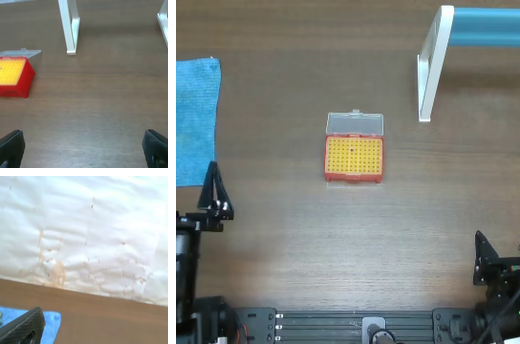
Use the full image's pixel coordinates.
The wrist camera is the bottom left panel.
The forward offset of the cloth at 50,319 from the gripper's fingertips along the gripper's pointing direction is 10 inches.
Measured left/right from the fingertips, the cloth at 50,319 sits 7 inches to the left.
